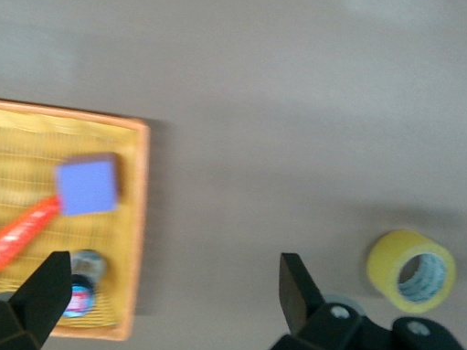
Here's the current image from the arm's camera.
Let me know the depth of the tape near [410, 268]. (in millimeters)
Around 563 mm.
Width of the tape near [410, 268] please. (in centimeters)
Around 12.4 cm.
